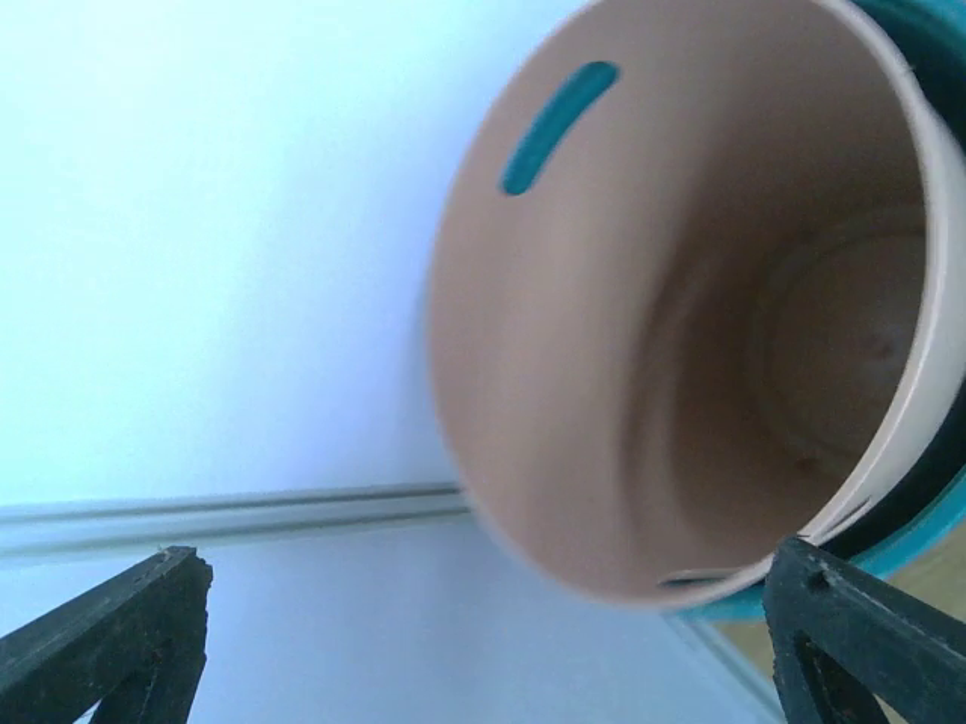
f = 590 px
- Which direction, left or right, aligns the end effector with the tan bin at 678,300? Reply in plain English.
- Easy: right.
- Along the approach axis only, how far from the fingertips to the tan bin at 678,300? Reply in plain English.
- I'd say 28.8 centimeters.
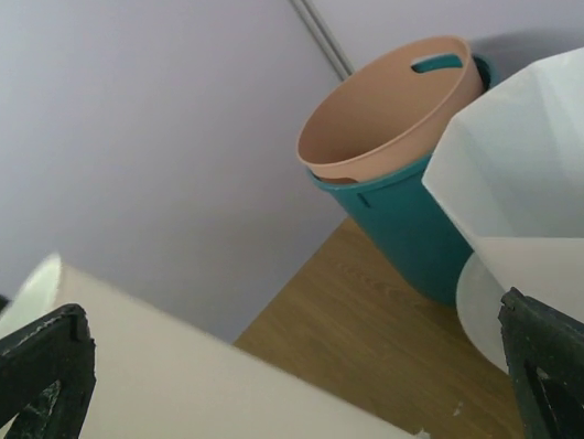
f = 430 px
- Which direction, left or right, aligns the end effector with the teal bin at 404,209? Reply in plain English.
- Easy: right.
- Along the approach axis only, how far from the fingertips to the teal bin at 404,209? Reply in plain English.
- I'd say 31.4 centimeters.
